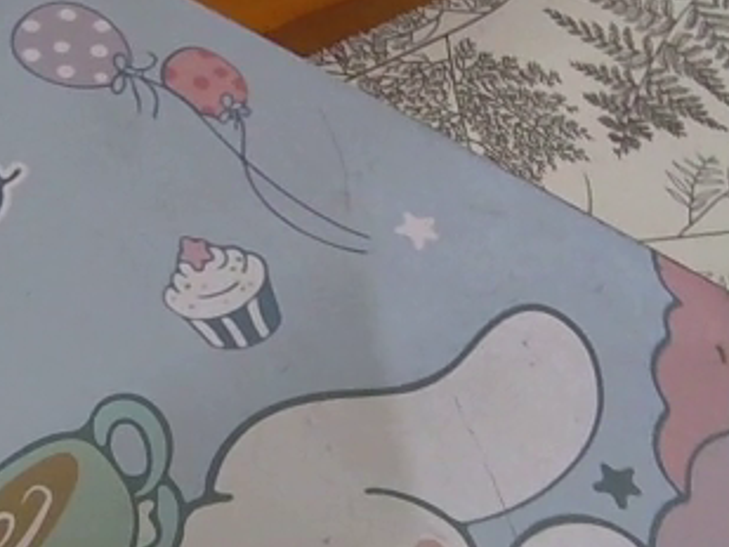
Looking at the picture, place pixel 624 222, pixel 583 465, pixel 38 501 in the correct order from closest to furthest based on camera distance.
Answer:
1. pixel 38 501
2. pixel 583 465
3. pixel 624 222

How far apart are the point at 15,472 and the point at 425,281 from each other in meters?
0.061

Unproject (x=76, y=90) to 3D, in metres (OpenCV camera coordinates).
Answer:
(-0.043, -0.027, 0.132)

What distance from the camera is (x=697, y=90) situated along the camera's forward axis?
0.933 ft

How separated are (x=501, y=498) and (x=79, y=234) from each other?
0.063 m

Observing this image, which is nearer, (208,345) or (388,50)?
(208,345)

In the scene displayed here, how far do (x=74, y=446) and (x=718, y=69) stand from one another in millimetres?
249

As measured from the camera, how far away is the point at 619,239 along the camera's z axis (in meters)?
0.144

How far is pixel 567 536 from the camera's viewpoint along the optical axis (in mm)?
114

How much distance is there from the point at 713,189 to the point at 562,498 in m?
0.171

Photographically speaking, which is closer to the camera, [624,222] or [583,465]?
[583,465]

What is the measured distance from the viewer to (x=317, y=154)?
0.453 feet

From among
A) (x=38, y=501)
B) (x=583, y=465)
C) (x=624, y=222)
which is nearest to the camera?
(x=38, y=501)

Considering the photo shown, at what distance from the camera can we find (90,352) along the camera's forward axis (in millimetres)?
109

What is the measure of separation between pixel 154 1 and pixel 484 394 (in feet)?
0.265

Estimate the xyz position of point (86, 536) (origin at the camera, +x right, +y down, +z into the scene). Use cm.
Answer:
(-3.0, 2.9, 9.7)

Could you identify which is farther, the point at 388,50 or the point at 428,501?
the point at 388,50

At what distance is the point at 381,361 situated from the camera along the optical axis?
120mm

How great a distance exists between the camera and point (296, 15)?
0.229 metres

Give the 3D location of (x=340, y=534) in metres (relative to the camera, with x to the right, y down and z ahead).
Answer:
(-0.003, 0.030, 0.106)

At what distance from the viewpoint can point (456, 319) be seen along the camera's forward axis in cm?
12.8

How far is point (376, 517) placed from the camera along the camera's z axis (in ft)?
0.354

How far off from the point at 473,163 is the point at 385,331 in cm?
3.6
